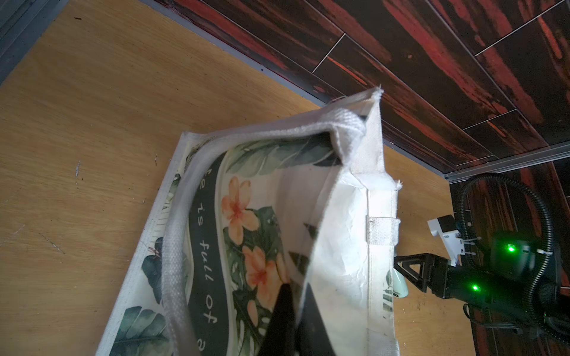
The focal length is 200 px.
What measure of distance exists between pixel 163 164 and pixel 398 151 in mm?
694

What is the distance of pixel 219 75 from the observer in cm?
39.6

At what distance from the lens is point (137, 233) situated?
270 millimetres

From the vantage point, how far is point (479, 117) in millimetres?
538

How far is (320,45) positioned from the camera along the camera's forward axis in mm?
411

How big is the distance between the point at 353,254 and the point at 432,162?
751 mm

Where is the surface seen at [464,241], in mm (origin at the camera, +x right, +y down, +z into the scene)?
(317, 107, 363)

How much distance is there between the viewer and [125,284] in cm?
25.1

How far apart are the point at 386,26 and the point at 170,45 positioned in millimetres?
395

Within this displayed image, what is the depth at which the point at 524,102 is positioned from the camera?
1.555 ft

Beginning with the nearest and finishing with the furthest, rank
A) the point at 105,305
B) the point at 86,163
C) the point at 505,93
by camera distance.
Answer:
the point at 105,305
the point at 86,163
the point at 505,93

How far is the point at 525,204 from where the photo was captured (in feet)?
2.16

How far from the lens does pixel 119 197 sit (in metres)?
0.27

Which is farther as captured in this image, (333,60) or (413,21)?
(333,60)

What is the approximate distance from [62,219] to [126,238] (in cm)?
6.8

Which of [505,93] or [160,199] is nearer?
[160,199]

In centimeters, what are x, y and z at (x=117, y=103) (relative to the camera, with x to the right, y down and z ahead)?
(-25.9, -10.7, 29.8)

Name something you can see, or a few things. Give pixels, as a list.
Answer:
- tote bag (339, 246)
- dark curved band (205, 262)
